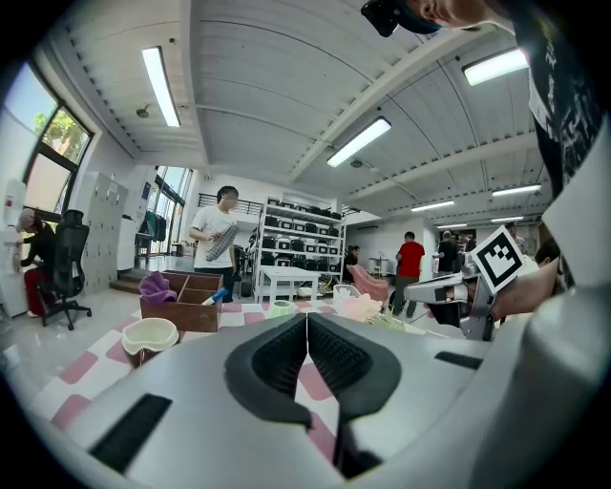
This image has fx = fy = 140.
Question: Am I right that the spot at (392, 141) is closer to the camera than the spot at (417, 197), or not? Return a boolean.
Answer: true

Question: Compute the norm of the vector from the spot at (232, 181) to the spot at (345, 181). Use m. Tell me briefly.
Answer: Roughly 4.63 m.

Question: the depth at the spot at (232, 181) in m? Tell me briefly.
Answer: Maybe 5.41 m.

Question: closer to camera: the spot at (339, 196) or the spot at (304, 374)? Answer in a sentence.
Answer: The spot at (304, 374) is the nearer one.

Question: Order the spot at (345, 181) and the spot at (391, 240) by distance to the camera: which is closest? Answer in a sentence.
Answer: It's the spot at (345, 181).

